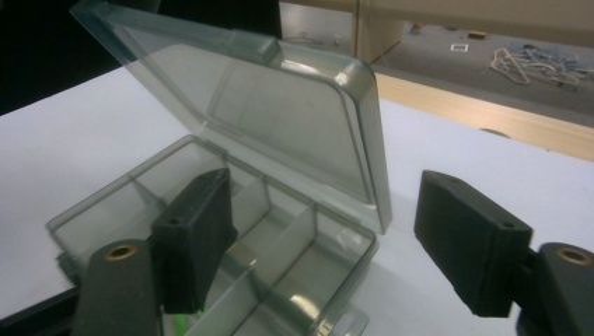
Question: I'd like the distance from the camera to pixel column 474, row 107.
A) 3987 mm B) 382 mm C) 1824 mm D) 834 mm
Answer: B

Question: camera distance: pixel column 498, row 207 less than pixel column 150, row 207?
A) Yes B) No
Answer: A

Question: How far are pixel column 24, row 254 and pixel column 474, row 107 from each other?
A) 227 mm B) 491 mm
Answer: B

